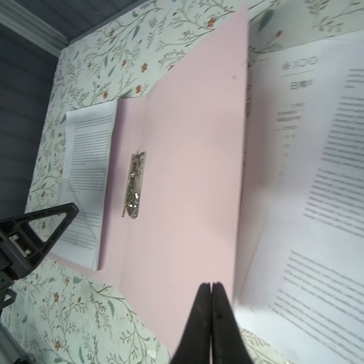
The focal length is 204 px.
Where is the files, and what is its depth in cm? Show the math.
Pixel: (89, 141)
Endpoints: (72, 261), (91, 105)
Size in pixels = √((91 − 72)² + (261 − 105)²) = 157 px
Real size ≈ 30.9 cm
Distance from the camera = focal length × real size / size in pixels = 204 × 30.9 / 157 = 40.2 cm
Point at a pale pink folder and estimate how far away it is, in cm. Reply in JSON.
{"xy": [189, 158], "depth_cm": 25.6}
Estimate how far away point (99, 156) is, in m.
0.410
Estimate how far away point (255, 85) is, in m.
0.256
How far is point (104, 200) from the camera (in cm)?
37.3
